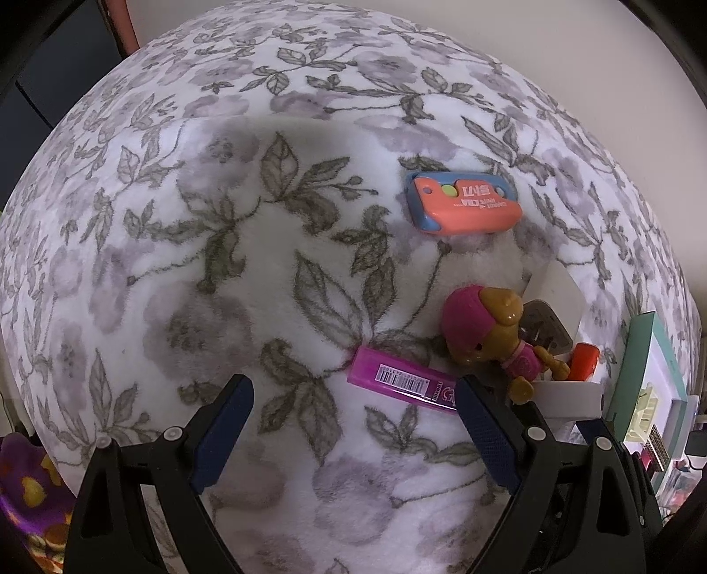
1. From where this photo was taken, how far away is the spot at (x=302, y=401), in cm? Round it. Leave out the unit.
13
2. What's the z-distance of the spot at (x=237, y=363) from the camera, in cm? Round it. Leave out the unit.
13
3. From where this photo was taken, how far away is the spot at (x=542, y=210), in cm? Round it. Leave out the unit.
16
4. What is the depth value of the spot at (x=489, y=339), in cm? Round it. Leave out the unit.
11
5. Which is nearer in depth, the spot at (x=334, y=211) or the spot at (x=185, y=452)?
spot at (x=185, y=452)
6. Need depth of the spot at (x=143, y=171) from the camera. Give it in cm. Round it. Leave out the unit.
15
